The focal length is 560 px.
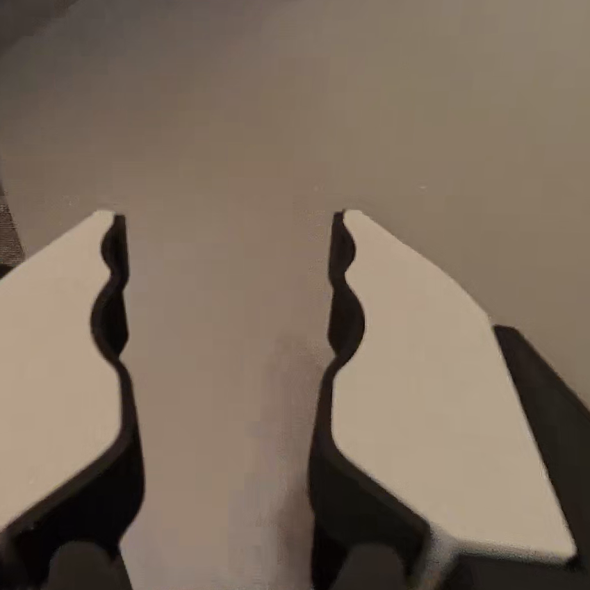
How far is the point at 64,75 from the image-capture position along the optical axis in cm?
31.8

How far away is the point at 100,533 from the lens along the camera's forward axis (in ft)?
0.236

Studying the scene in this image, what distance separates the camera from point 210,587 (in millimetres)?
181

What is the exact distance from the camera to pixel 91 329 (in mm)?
87

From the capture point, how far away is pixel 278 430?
0.649ft
